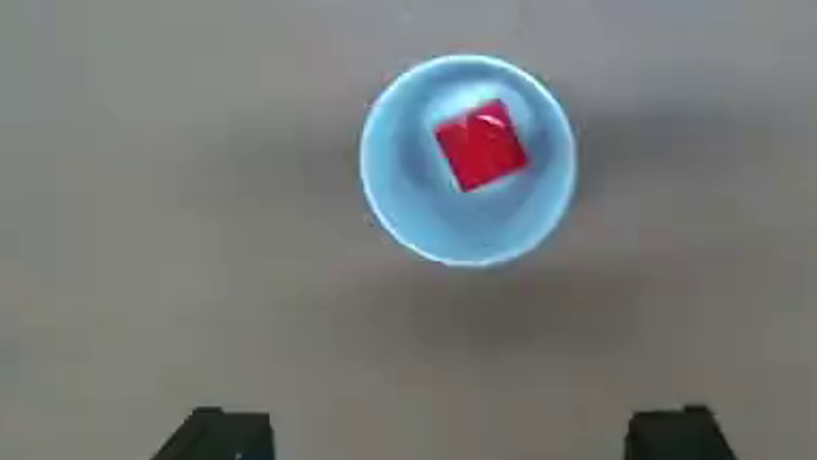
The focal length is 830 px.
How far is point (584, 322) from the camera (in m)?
0.391
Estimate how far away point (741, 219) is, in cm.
38.3
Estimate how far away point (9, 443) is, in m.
0.404
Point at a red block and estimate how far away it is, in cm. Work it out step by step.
Pixel: (482, 148)
Edge pixels: (467, 112), (497, 183)
Apparent span = √((497 − 467)² + (183 − 112)²) = 77 px
Real span ≈ 3.1 cm
Depth = focal length × real span ÷ apparent span = 830 × 3.1 ÷ 77 = 33.4 cm
